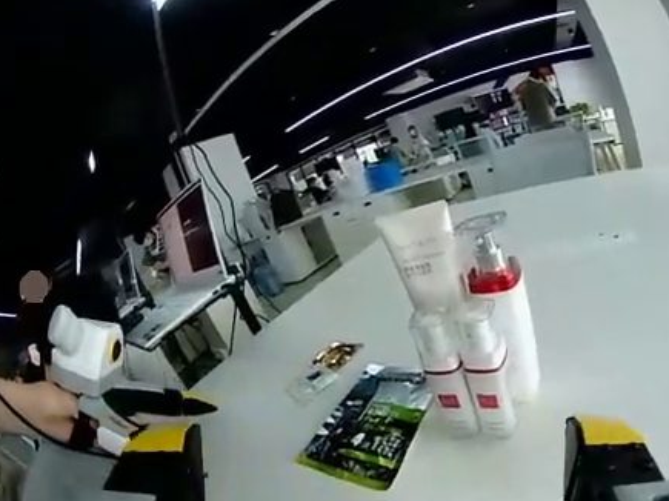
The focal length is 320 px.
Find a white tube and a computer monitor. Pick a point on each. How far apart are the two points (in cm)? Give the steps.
White tube: at (417, 234), depth ≈ 24.2 cm
Computer monitor: at (188, 228), depth ≈ 68.9 cm
Difference across the image ≈ 51.3 cm
Depth difference = 68.9 - 24.2 = 44.7 cm
Straight-line distance = √(difference across the image² + depth difference²) = √(51.3² + 44.7²) = 68.0 cm
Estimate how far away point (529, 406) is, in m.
0.25
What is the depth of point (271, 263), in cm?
380.1
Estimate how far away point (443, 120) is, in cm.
474.5
